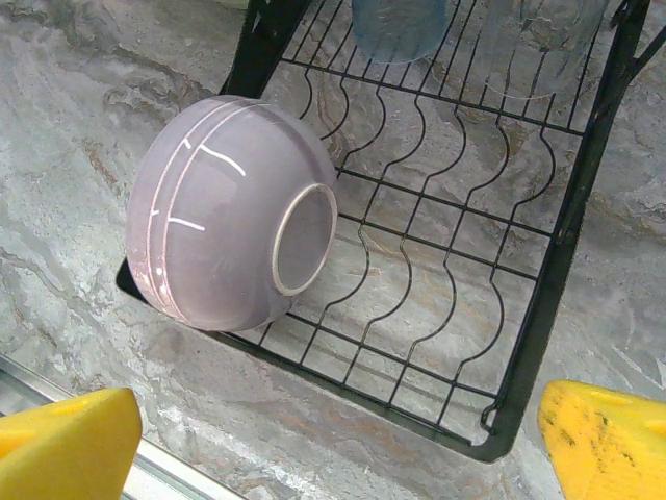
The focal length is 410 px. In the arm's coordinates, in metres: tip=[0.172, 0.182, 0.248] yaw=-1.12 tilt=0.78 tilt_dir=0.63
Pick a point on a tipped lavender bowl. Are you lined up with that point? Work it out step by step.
Tipped lavender bowl: pixel (208, 208)
Where the gripper would land if lowered vertically: (391, 391)
Gap right in the picture ≈ -0.076 m
Gap up in the picture ≈ 0.089 m
Picture right, in the arm's axes = (cos(yaw), sin(yaw)) = (cos(-1.12), sin(-1.12)) = (0.436, -0.900)
Picture up, in the arm's axes = (-sin(yaw), cos(yaw)) = (0.900, 0.436)
Move = gap right * picture right + gap up * picture up = -0.076 * (0.436, -0.900) + 0.089 * (0.900, 0.436) = (0.047, 0.107) m
Goal = tip + move = (0.172, 0.182) + (0.047, 0.107) = (0.219, 0.289) m
Length of the move = sqrt(0.047^2 + 0.107^2) = 0.117 m
Lined up (within 0.02 m)? 0.117 >= 0.02, so no
